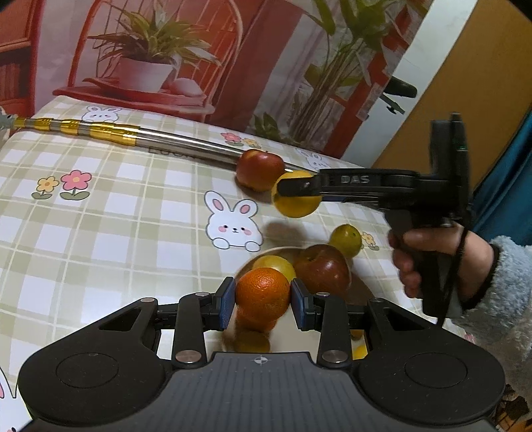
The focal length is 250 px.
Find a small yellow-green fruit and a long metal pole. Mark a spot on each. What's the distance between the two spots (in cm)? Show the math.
Small yellow-green fruit: at (345, 235), depth ~ 31.8 cm
Long metal pole: at (133, 139), depth ~ 31.3 cm
Gap across the image ~ 32.9 cm
Depth gap = 31.8 - 31.3 = 0.5 cm
Distance = sqrt(gap across the image**2 + depth gap**2) = sqrt(32.9**2 + 0.5**2) = 32.9 cm
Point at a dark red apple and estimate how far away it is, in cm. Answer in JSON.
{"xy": [321, 271], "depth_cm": 22.4}
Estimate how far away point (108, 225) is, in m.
0.22
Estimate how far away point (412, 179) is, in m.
0.17
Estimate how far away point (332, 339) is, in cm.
7.0
